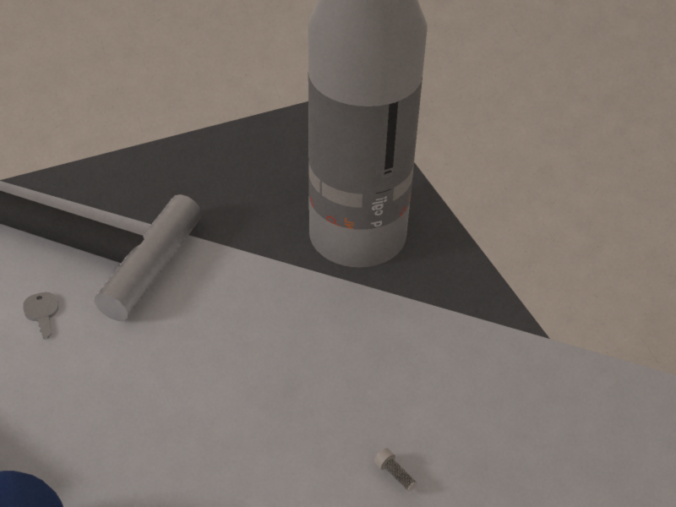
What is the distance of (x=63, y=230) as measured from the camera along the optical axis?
0.697 meters

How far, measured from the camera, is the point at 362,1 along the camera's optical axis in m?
0.560

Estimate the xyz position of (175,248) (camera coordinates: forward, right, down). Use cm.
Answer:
(69.8, -12.1, -0.3)

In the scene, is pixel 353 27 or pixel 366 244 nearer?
pixel 353 27

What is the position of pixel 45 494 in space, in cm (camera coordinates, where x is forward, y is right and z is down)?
(51.1, -15.9, 13.1)

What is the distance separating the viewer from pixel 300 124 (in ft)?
2.706

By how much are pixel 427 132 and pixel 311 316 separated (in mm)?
1647

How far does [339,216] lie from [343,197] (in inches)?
0.79

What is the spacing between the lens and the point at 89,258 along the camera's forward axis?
27.83 inches

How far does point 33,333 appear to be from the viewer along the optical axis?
65.6cm

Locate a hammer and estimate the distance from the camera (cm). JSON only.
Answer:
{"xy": [110, 244], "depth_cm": 68.7}

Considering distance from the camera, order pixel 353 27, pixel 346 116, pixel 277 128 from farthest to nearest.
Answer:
pixel 277 128 > pixel 346 116 > pixel 353 27

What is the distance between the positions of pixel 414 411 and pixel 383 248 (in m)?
0.136

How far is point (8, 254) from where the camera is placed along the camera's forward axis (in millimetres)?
708

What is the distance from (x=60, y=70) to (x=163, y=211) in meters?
1.855

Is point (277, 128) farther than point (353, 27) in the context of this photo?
Yes

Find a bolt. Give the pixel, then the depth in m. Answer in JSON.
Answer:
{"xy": [394, 468], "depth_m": 0.576}

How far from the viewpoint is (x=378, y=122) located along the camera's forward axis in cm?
60.9

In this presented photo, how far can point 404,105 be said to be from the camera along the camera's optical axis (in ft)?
1.999
